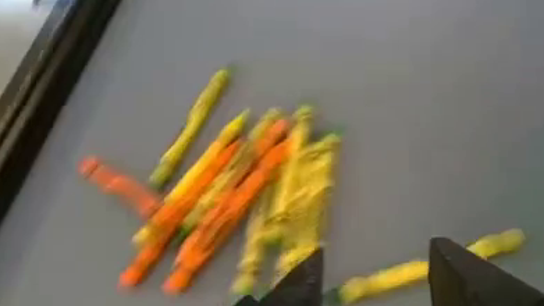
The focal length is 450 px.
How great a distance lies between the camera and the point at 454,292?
7.9cm

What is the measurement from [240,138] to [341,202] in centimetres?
7.2

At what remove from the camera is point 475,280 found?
75 millimetres

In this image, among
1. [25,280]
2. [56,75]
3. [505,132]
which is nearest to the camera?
[505,132]

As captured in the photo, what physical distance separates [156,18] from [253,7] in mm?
73

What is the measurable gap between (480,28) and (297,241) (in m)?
0.168

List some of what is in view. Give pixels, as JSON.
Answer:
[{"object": "single yellow crayon", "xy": [425, 269]}]

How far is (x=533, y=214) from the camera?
0.191 meters

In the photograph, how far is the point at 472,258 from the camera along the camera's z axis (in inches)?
3.38

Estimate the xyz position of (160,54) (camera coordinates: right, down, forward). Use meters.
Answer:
(-0.074, -0.066, 0.320)

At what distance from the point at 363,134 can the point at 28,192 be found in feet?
0.650

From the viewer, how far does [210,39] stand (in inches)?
12.41

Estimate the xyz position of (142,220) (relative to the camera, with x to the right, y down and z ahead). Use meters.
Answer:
(-0.068, 0.036, 0.246)

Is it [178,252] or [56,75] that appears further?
[56,75]

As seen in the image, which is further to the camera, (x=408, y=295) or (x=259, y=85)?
(x=259, y=85)

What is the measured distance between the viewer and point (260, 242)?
0.214 metres

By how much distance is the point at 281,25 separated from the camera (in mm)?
305

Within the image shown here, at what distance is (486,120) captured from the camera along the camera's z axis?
22.4 cm
